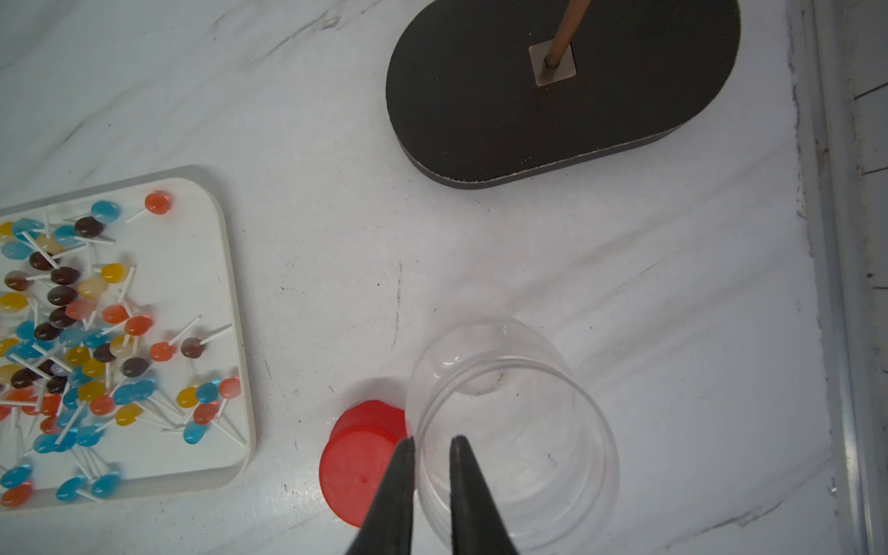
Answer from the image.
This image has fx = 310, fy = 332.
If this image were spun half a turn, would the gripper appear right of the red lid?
No
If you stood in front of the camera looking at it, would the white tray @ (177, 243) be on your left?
No
